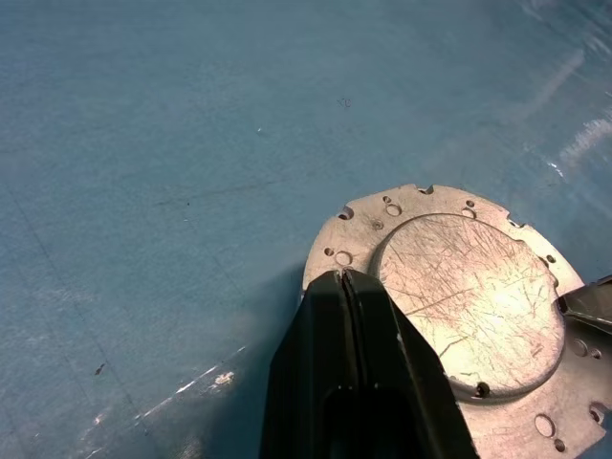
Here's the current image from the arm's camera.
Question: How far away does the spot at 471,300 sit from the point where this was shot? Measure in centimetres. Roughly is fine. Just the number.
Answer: 10

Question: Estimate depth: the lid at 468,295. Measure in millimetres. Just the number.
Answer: 105

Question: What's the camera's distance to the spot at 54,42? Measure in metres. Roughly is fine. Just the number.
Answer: 0.17

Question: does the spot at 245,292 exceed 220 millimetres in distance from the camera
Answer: Nope.

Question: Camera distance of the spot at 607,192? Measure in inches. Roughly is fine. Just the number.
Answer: 10

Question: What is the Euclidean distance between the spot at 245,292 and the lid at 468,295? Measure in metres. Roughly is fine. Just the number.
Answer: 0.07

